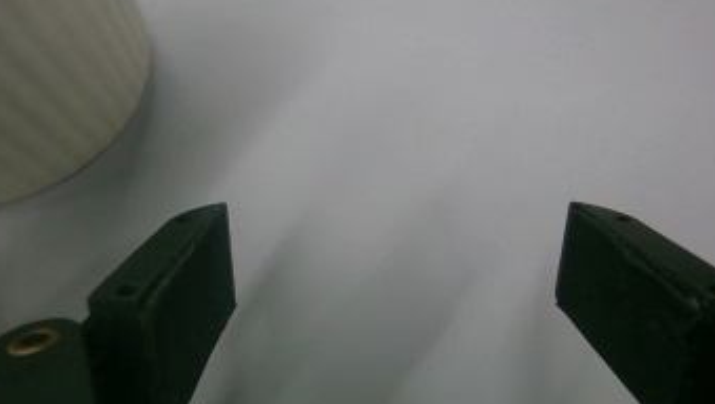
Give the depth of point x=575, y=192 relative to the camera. 145 millimetres from the camera.
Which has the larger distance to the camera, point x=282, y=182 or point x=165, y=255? Probably point x=282, y=182.
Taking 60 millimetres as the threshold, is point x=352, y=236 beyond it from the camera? Yes.
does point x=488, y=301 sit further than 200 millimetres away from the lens No.
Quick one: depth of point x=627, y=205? About 146 millimetres from the camera.
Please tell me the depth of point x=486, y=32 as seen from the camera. It's about 161 millimetres away.
